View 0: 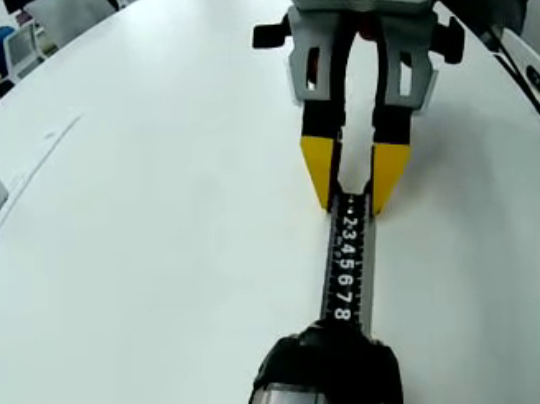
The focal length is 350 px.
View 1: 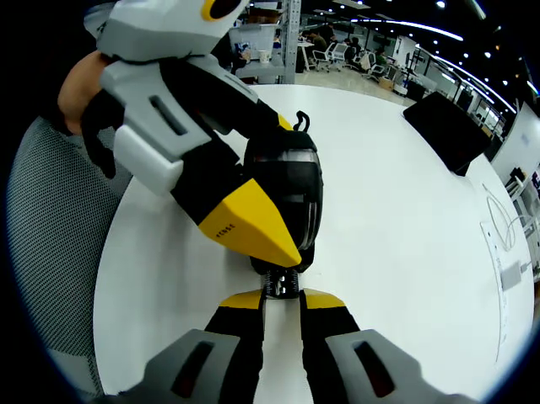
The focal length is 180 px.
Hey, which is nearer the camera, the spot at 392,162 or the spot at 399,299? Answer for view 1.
the spot at 399,299
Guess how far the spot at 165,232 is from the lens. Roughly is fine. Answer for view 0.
241 mm
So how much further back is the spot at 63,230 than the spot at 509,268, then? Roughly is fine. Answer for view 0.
97 mm
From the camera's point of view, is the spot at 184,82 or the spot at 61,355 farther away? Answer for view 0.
the spot at 184,82
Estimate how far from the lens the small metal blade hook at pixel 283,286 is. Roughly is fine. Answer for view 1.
114 mm
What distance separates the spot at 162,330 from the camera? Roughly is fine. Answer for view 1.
97 mm
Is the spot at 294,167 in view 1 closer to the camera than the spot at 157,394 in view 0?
yes
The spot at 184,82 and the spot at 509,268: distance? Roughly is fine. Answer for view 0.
402 mm
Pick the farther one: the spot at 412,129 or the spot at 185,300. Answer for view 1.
the spot at 412,129
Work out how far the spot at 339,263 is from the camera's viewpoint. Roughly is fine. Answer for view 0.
189 mm
